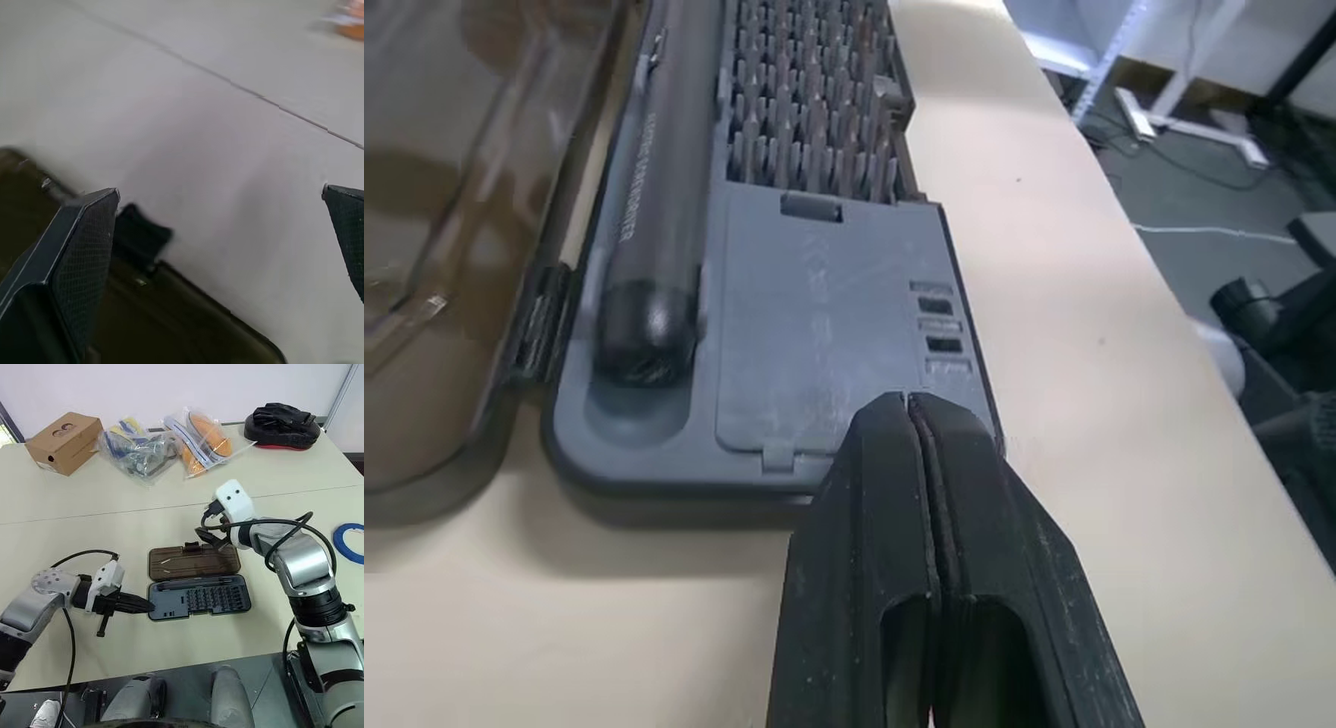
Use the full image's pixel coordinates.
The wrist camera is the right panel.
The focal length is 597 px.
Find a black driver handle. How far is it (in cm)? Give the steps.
Position in the image: (660, 197)
Opposite edges: (628, 188), (707, 196)
Apparent size = sqrt((707 - 628)^2 + (196 - 188)^2) = 79 px
Physical size: about 1.6 cm
Depth = focal length * physical size / apparent size = 597 * 1.6 / 79 = 12.1 cm
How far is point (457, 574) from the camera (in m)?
0.090
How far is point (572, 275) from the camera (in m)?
0.114
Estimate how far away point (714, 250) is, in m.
0.123
